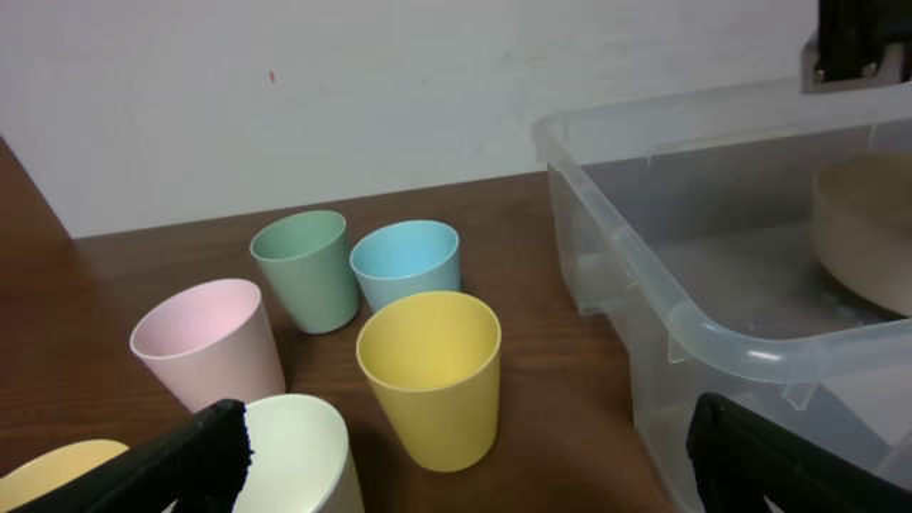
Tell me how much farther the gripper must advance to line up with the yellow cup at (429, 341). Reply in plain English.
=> For the fingertips to be even with the yellow cup at (429, 341), the arm must advance 16.2 centimetres.
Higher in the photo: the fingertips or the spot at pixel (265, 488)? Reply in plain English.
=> In the photo, the fingertips appear higher than the spot at pixel (265, 488).
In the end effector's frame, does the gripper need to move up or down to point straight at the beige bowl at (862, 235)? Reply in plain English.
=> In gripper coordinates, the vertical direction toward the beige bowl at (862, 235) is down.
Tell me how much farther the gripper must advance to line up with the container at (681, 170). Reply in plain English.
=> For the fingertips to be even with the container at (681, 170), the arm must advance 30.5 centimetres.
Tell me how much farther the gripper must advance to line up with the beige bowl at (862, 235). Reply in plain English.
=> For the fingertips to be even with the beige bowl at (862, 235), the arm must advance 21.2 centimetres.
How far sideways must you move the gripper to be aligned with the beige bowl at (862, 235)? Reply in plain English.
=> Centering the tool tip on the beige bowl at (862, 235) calls for a sideways translation of 27.1 centimetres right.
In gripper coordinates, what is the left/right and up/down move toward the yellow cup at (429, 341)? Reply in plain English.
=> Aligning the claw with the yellow cup at (429, 341) in the gripper's own frame takes 1.8 centimetres left and 9.9 centimetres down.
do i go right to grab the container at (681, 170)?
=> Yes.
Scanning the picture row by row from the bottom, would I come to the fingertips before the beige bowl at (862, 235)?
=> Yes.
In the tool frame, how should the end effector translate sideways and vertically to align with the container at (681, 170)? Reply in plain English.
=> The sideways and vertical offset from the gripper's axis to the container at (681, 170) is 18.4 centimetres right and 3.1 centimetres down.
